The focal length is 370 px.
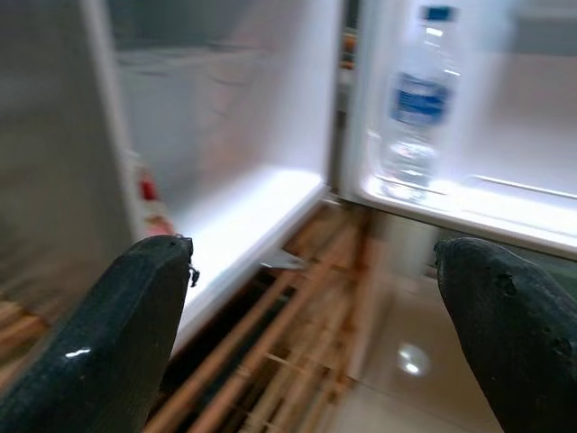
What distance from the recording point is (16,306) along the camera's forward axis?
324 mm

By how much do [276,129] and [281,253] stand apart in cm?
17.5

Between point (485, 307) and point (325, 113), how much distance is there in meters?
0.43

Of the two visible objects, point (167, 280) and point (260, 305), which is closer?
point (167, 280)

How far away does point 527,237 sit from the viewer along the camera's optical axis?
1.328 feet

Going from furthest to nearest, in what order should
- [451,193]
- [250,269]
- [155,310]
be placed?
[451,193]
[250,269]
[155,310]

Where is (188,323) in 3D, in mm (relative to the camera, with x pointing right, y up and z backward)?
(-81, -91, -300)

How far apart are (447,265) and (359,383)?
35.73 inches

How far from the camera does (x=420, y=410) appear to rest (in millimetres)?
850

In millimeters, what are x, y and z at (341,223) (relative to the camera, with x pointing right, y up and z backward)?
(77, -15, -518)

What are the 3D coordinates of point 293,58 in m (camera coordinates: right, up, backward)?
(0.008, 0.197, -0.461)

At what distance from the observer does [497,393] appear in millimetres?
74

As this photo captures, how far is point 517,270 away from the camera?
0.07 m

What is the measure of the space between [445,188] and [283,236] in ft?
0.71

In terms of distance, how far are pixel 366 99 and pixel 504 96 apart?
14.9 cm

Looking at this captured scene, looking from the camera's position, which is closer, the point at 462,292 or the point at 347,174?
the point at 462,292

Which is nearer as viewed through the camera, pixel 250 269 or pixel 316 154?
pixel 250 269

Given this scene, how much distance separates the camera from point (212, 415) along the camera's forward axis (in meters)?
0.31

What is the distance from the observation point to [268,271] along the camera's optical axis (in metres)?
0.42

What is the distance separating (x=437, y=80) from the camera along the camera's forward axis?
1.322ft

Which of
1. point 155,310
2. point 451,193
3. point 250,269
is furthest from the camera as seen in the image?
point 451,193

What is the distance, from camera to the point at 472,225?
426 millimetres

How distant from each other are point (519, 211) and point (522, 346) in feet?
1.42
